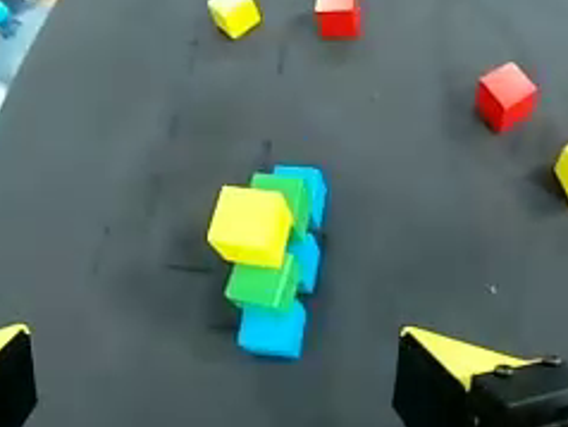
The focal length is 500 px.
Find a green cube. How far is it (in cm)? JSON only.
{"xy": [254, 285], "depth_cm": 25.1}
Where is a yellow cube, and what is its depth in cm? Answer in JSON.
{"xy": [249, 225], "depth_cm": 23.8}
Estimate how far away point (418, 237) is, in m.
0.291
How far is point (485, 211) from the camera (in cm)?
28.2
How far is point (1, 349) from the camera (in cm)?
9.0
